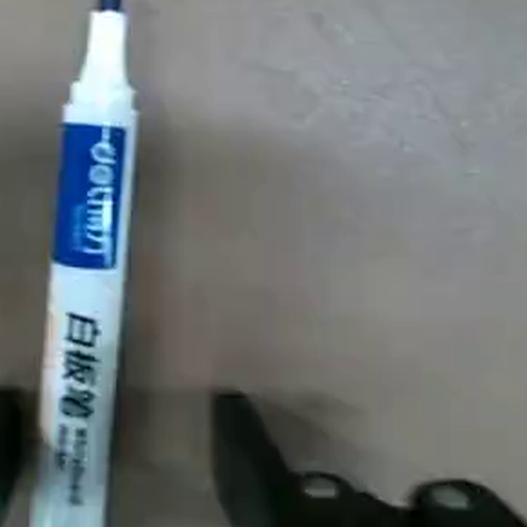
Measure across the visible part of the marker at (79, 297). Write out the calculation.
Real span ≈ 1.5 cm
Edge pixels: (48, 295), (124, 301)
Span in the image = sqrt((124 - 48)^2 + (301 - 295)^2) = 76 px
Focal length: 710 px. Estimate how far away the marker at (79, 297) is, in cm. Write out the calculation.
Distance from the camera = focal length * real span / span in the image = 710 * 1.5 / 76 = 14.0 cm
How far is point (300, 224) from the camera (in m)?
0.15
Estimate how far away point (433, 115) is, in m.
0.15
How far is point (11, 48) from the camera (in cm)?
15.0
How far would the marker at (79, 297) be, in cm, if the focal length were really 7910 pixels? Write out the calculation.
Distance from the camera = focal length * real span / span in the image = 7910 * 1.5 / 76 = 156.1 cm
